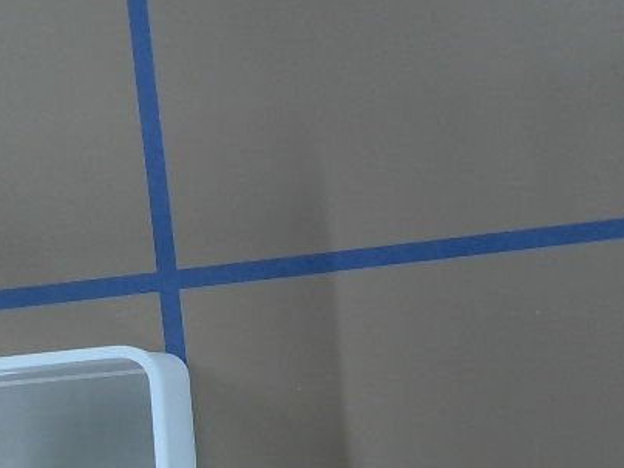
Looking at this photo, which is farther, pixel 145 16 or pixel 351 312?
pixel 145 16

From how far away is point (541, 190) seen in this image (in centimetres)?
40.7

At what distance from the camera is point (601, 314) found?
395 mm

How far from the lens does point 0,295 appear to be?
0.400 metres

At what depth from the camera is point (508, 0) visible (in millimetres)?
425

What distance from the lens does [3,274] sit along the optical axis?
1.319ft

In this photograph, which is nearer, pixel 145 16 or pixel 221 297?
pixel 221 297

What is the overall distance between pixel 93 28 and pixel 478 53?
0.223 meters

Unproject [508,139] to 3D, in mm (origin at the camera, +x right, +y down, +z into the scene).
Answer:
(112, -53, 412)

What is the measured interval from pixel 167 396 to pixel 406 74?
0.735 ft

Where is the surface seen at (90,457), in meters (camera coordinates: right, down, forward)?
(-0.121, 0.122, 0.385)

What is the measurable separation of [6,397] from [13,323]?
4.1 centimetres

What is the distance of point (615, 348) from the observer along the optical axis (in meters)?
0.392

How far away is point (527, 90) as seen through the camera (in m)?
0.417

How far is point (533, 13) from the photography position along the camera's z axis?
1.392 feet

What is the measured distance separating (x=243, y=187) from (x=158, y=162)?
50 mm

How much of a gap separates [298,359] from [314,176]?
0.103 meters

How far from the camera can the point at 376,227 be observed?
40.4 centimetres

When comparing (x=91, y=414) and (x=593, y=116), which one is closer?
(x=91, y=414)

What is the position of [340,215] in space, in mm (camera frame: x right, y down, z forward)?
(16, -10, 406)

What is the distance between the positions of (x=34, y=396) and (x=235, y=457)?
0.115 m
